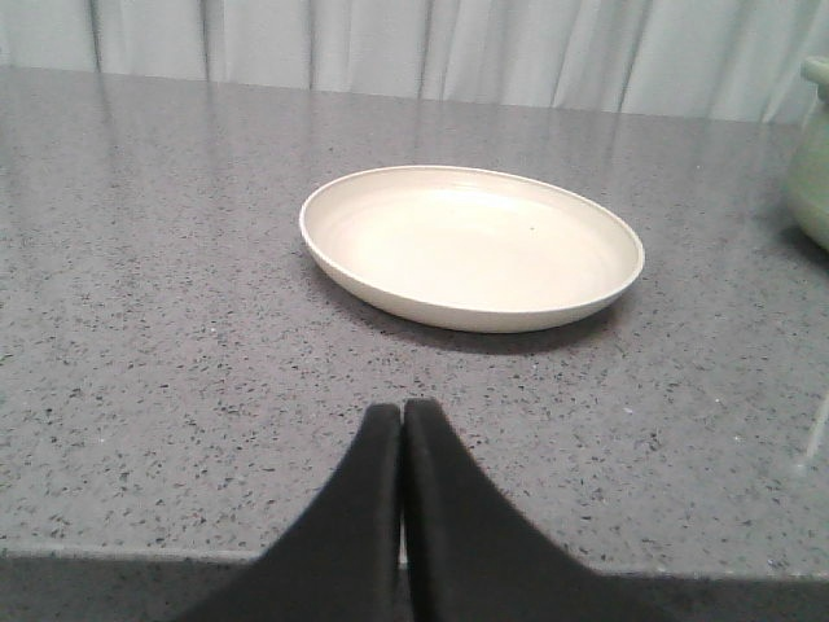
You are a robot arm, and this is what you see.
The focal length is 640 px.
| remaining stroke from fingertips to the white plate | 0.276m. |
| gripper lateral delta to the white plate | 0.037m to the right. |
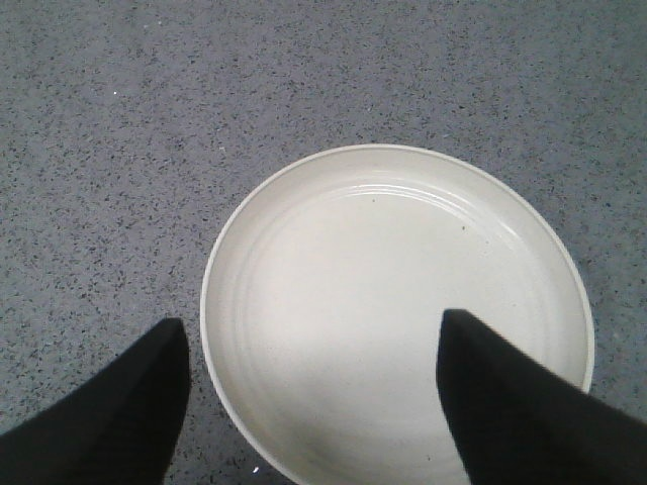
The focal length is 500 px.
| remaining stroke from fingertips to the white plate | 0.160m. |
| gripper lateral delta to the white plate | 0.018m to the right. |
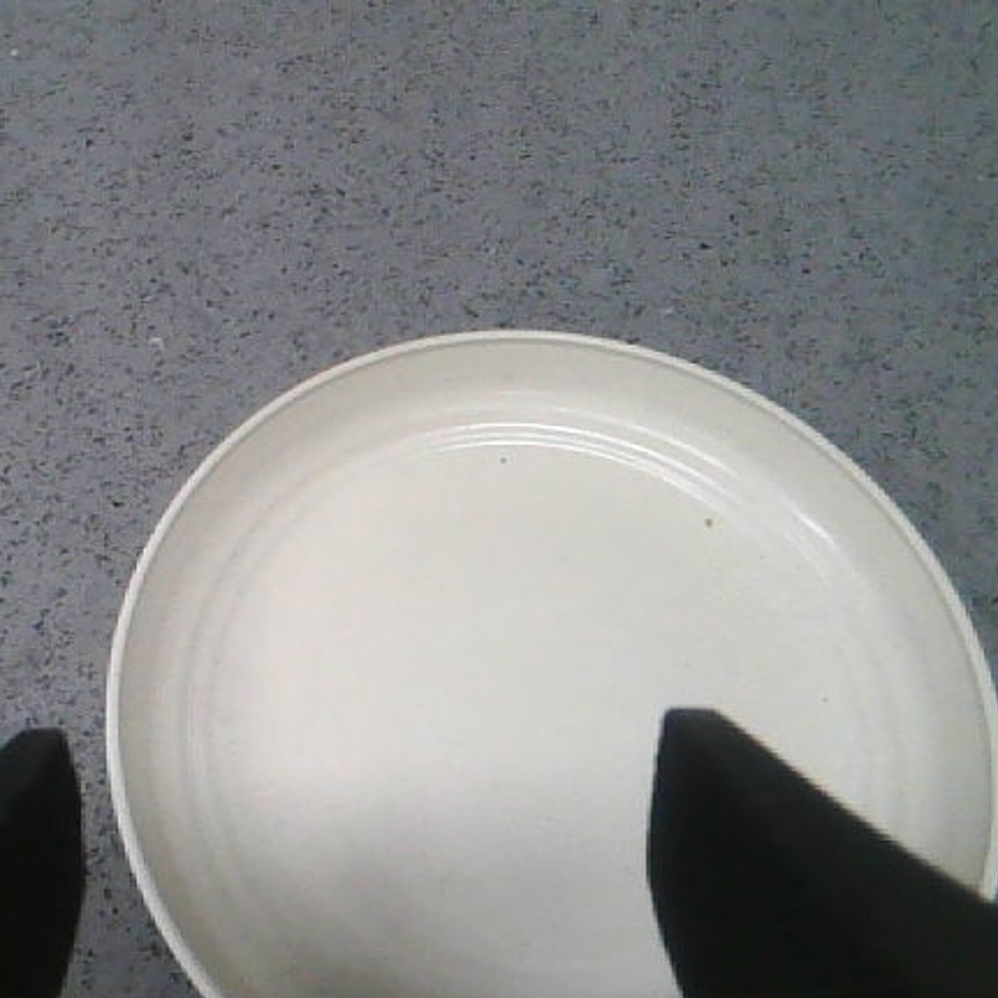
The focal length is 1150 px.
| remaining stroke from fingertips to the white plate | 0.161m. |
| gripper lateral delta to the white plate | 0.018m to the right. |
